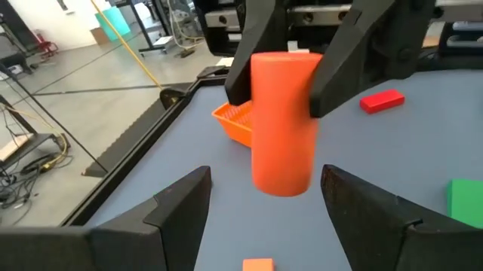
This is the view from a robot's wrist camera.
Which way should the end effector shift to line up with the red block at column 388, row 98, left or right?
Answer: right
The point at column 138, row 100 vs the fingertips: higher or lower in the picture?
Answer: higher
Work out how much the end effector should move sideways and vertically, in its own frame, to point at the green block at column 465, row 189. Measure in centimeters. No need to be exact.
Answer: right by 21 / down by 7
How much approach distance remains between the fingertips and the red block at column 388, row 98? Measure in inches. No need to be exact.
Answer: 11
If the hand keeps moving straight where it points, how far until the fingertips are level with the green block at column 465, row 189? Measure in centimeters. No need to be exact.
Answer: 11
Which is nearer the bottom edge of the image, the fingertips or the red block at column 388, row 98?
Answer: the fingertips
